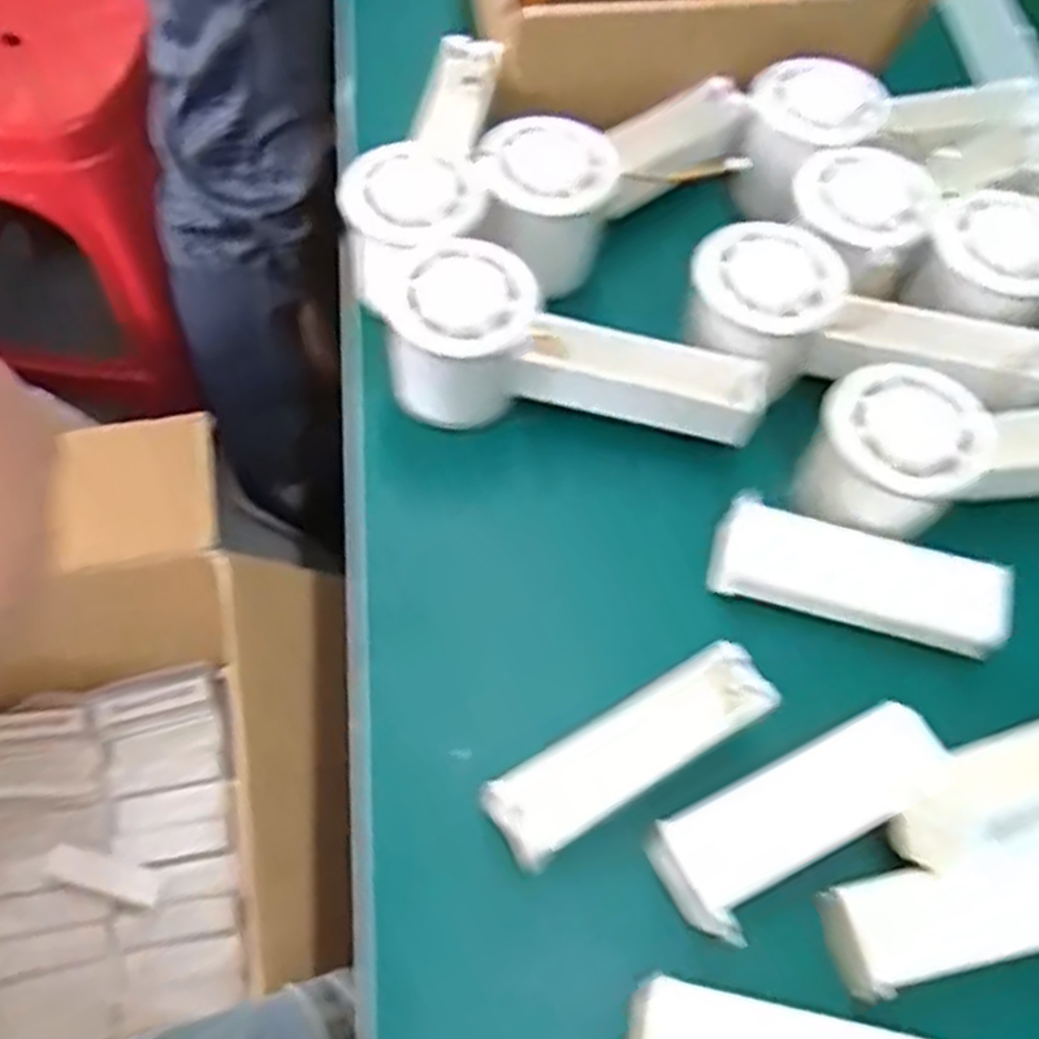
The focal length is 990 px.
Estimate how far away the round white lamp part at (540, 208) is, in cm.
43.1
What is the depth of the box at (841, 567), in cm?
37.5
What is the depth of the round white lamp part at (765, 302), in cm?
41.3
